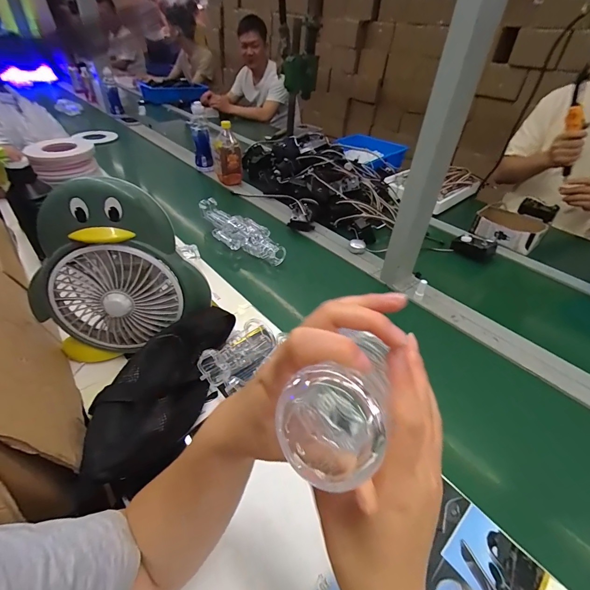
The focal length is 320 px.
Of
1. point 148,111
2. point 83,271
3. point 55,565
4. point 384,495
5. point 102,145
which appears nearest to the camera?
point 384,495

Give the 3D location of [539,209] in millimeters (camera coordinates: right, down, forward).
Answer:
(768, -267, 1019)

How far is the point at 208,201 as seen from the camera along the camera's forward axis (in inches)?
36.83

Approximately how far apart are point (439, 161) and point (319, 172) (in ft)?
1.704

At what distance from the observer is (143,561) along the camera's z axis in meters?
0.286

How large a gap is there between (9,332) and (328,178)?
3.001 ft

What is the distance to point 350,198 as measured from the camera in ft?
3.232

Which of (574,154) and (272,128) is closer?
(574,154)

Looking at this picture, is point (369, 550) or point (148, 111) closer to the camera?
point (369, 550)

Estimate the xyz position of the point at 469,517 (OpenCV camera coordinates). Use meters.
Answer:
(0.219, 0.278, 0.407)

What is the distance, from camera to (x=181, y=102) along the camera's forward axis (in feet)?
6.995

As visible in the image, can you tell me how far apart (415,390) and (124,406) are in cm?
36.6

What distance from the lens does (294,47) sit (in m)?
1.271

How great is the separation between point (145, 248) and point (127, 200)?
0.067 m

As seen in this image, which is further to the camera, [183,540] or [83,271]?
[83,271]

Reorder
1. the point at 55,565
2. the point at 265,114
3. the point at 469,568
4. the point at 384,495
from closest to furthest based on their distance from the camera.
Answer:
the point at 384,495 → the point at 55,565 → the point at 469,568 → the point at 265,114

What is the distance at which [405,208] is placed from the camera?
671mm

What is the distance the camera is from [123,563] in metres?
0.274

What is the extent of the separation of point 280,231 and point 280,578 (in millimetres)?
836

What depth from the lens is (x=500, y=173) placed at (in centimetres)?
117.8

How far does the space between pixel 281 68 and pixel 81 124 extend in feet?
4.705

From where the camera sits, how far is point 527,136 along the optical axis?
1.221 meters

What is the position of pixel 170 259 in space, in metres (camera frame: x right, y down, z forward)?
(-0.189, -0.053, 0.491)
